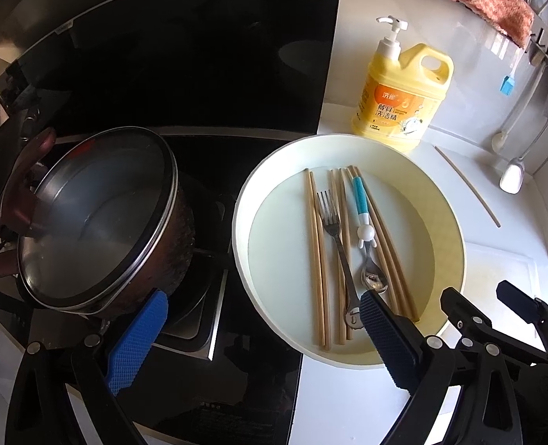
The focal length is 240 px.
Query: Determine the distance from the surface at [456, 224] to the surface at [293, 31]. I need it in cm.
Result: About 33.2cm.
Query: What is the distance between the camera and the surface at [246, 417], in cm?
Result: About 21.1cm.
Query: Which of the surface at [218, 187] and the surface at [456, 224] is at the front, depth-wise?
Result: The surface at [456, 224].
